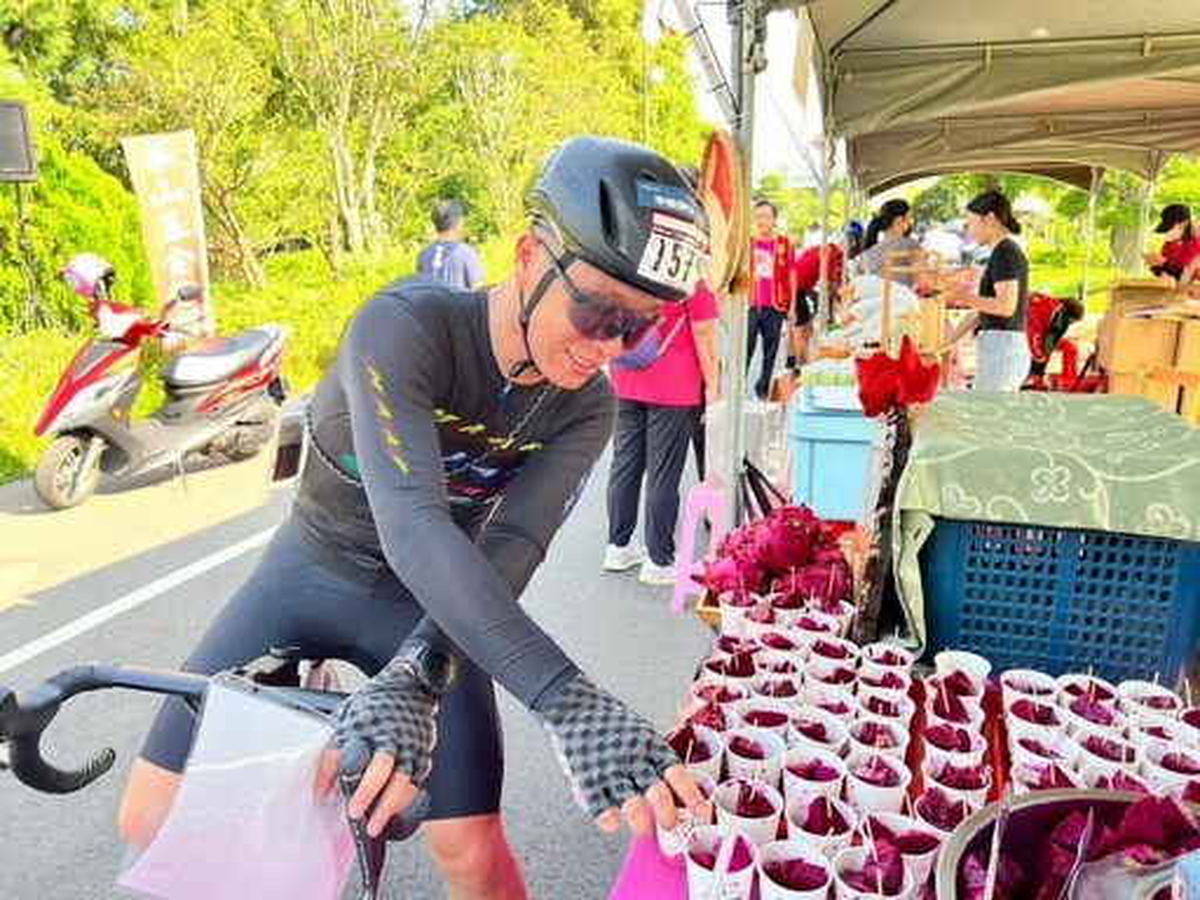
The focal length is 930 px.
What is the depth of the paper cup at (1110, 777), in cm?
160.1
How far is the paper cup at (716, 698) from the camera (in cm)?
188.4
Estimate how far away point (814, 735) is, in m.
1.778
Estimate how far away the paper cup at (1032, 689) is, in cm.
195.6
